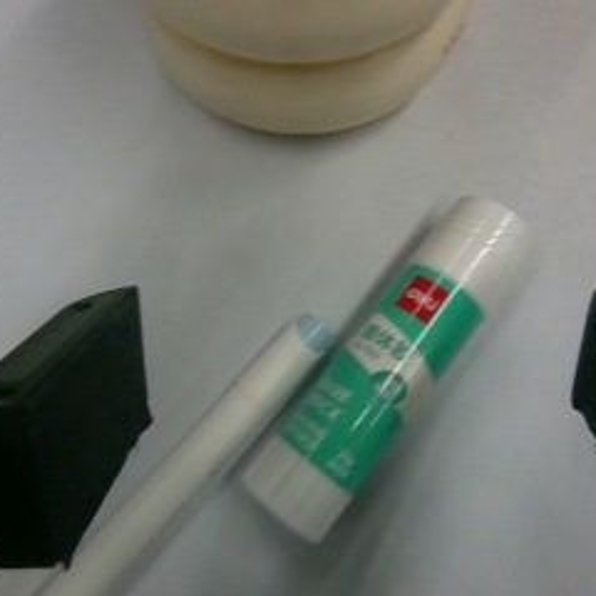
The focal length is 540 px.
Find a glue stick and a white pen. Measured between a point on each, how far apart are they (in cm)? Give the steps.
Glue stick: at (309, 473), depth ≈ 12.5 cm
White pen: at (115, 552), depth ≈ 13.7 cm
Difference across the image ≈ 5.5 cm
Depth difference = 13.7 - 12.5 = 1.2 cm
Distance = √(difference across the image² + depth difference²) = √(5.5² + 1.2²) = 5.6 cm
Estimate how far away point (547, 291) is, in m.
0.161
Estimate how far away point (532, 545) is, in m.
0.144
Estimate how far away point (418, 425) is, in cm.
15.2
